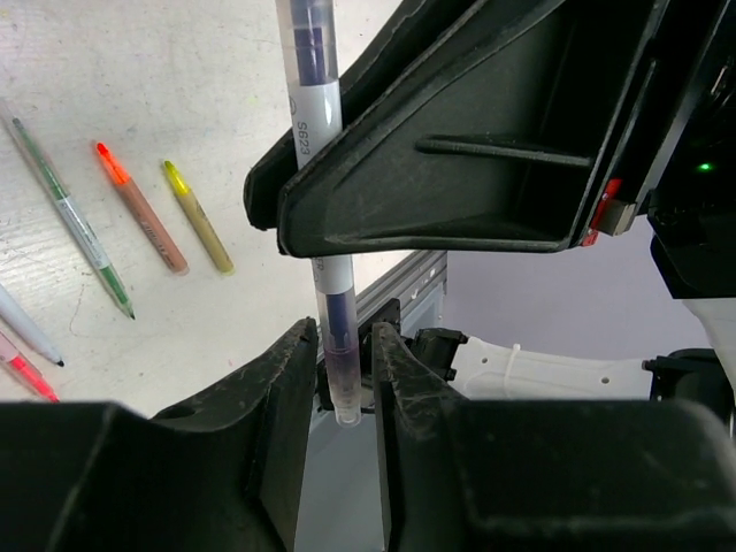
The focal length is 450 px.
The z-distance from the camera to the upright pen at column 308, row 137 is 90 mm.
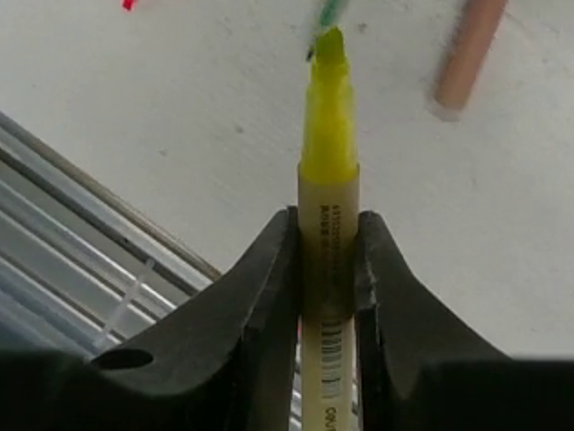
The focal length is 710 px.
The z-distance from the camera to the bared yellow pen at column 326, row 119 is 124 mm.
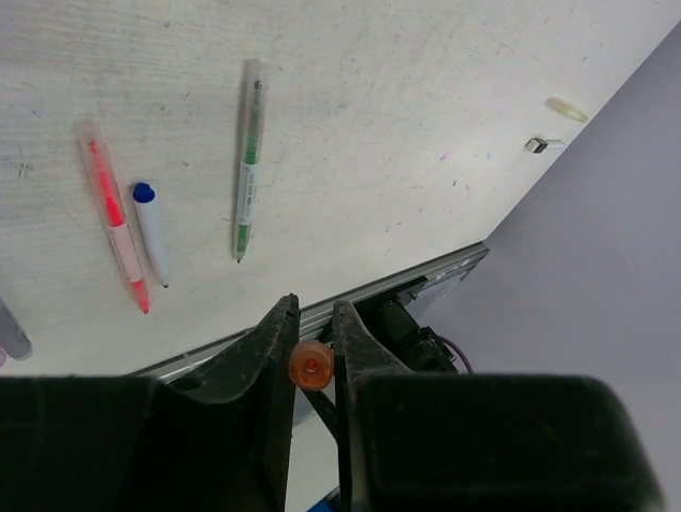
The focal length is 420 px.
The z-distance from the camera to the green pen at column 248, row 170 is 224 mm.
